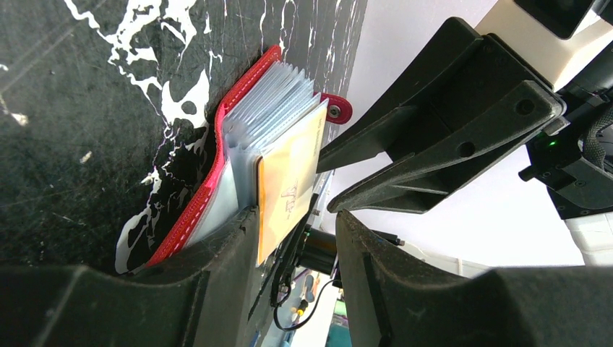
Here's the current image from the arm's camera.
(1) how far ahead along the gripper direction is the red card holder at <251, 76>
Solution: 0.048 m
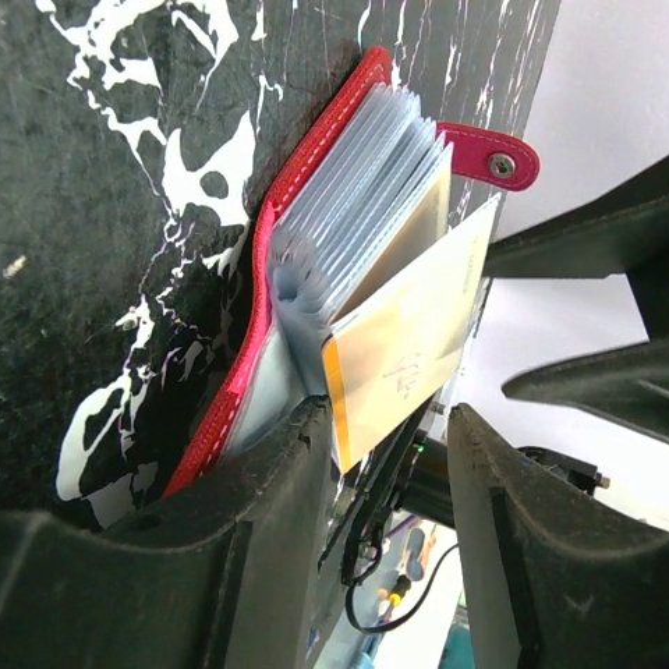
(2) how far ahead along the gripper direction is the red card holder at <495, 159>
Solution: 0.074 m
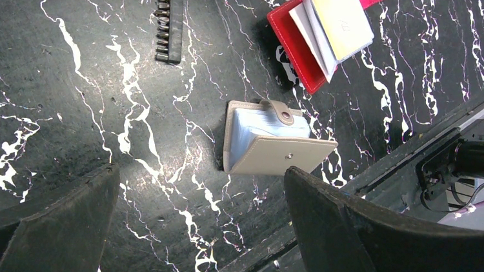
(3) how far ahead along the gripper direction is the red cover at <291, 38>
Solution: 0.203 m
